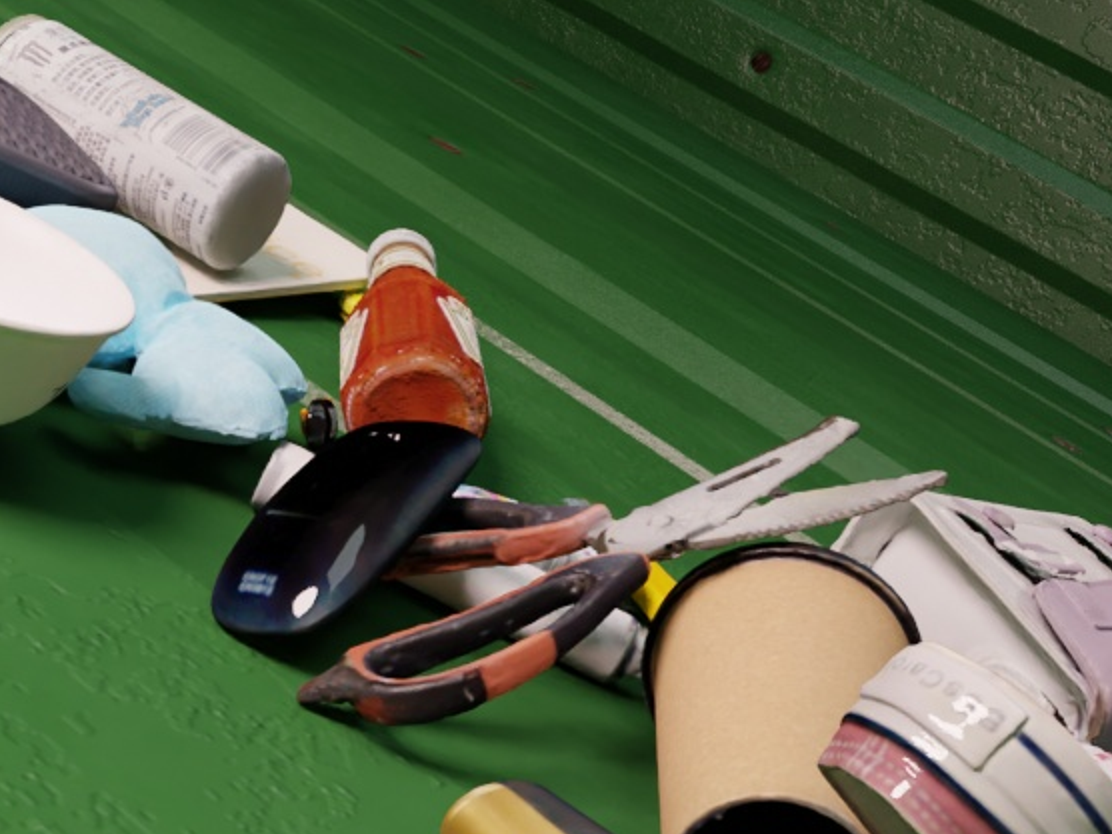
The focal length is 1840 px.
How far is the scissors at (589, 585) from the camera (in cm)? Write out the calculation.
Opposite edges: (299, 696), (859, 426)
True span parallel to the image plane: about 19.7 cm
Span in the image = sqrt((859 - 299)^2 + (696 - 426)^2) = 622 px
Depth = focal length * true span / span in the image = 1840 * 19.7 / 622 = 58.3 cm
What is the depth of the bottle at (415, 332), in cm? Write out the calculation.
Opposite edges: (408, 228), (408, 422)
True span parallel to the image plane: about 8.5 cm
Span in the image = 422 - 228 = 194 px
Depth = focal length * true span / span in the image = 1840 * 8.5 / 194 = 80.6 cm
